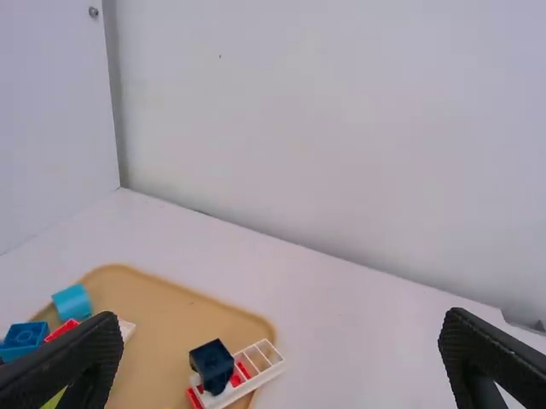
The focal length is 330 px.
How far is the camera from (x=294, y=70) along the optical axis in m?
0.485

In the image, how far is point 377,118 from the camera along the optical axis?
0.480m

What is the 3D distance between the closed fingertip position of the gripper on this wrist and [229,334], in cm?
34.1

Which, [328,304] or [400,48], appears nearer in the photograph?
[400,48]

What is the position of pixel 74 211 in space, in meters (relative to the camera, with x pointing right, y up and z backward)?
(-0.349, -0.007, -0.560)

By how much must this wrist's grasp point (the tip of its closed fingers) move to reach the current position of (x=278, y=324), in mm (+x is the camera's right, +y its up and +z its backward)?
(-3, -119, -342)

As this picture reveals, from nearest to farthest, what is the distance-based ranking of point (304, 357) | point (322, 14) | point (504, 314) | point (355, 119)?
point (304, 357), point (322, 14), point (355, 119), point (504, 314)

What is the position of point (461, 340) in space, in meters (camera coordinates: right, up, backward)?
(0.046, -0.034, -0.085)

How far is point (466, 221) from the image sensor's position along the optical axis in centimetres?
50.9

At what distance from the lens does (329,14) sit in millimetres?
438

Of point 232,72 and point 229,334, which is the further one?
point 232,72

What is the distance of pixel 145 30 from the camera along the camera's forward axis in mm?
527

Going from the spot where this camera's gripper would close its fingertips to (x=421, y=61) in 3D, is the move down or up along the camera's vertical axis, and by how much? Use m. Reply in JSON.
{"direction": "up", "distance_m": 0.225}

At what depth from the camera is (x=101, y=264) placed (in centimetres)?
47.6

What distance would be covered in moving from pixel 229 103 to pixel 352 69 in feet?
0.661

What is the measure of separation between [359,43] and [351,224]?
0.280m

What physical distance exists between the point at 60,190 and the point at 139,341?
29.0 cm

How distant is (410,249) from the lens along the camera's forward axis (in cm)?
55.8

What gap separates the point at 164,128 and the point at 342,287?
0.415m

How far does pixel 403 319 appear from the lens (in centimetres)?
48.0

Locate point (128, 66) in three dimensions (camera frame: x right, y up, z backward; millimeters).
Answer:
(-260, 243, -565)

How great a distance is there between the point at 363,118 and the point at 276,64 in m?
0.149

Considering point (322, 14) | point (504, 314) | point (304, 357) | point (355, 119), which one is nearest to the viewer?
point (304, 357)

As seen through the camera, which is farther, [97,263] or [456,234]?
[456,234]

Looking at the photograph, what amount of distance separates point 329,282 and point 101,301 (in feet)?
1.053

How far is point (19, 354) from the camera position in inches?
12.62

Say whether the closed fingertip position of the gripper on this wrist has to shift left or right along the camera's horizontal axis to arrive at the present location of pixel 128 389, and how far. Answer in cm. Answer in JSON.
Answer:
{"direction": "left", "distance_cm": 15.4}
